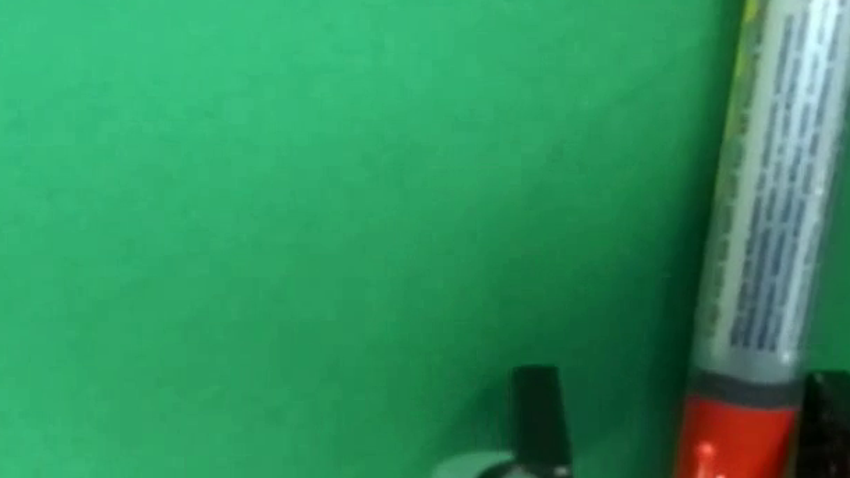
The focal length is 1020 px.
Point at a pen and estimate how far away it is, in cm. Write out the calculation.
Position in the image: (792, 145)
Edge pixels: (715, 191), (826, 211)
Size in the image = sqrt((826 - 715)^2 + (211 - 191)^2) = 113 px
Actual size: about 1.7 cm
Depth = focal length * actual size / size in the image = 1020 * 1.7 / 113 = 15.3 cm
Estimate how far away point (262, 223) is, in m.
0.17
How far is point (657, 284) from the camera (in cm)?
17.0
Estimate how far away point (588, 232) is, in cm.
16.8
